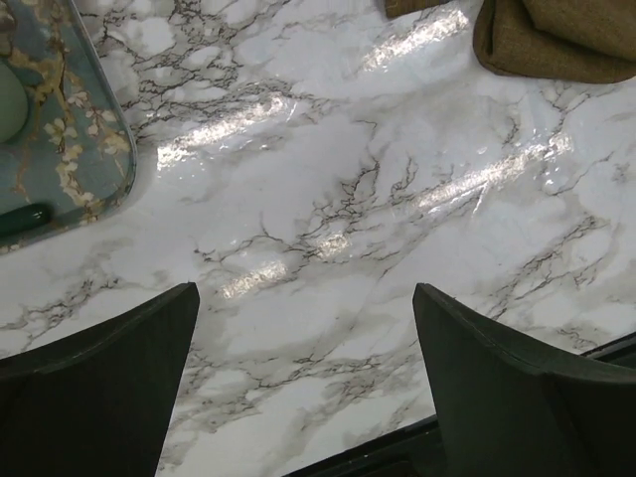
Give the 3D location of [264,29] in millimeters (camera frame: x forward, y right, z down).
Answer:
(250, -36, -138)

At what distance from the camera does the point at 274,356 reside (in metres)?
0.317

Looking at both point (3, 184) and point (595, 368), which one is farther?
point (3, 184)

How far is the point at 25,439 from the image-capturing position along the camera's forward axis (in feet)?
0.212

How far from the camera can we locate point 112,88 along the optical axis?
0.254m

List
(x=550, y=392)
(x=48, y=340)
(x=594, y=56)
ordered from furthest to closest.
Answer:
(x=48, y=340) > (x=594, y=56) > (x=550, y=392)

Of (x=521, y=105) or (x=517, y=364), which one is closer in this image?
(x=517, y=364)

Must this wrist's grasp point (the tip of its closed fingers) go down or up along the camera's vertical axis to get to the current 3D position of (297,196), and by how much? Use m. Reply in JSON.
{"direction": "up", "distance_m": 0.053}

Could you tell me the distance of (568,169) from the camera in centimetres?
28.8

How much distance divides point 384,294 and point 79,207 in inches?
9.08

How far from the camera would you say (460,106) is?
0.271 m

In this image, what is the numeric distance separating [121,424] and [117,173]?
0.215m

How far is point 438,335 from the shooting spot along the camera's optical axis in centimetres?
12.1

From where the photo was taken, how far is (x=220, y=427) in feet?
1.092

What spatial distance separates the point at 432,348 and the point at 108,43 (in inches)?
10.43

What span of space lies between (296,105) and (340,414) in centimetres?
25.5

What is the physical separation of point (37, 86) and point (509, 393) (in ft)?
1.001

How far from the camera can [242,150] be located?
270 millimetres

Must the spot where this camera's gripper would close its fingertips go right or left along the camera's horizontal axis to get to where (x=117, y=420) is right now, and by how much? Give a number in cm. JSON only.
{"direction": "left", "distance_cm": 4.2}

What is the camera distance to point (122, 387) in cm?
9.5

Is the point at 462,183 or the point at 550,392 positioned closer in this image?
the point at 550,392

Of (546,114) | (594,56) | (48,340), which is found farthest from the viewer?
(48,340)

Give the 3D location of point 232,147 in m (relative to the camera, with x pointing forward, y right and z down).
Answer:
(0.269, -0.061, -0.066)

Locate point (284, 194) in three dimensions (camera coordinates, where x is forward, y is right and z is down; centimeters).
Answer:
(28.0, -2.6, -3.5)

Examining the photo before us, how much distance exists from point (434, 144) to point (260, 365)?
21.8cm

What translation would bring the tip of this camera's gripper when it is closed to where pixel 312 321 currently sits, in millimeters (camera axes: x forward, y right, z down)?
(161, 0, 43)

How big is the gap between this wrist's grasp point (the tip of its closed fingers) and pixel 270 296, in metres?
0.158
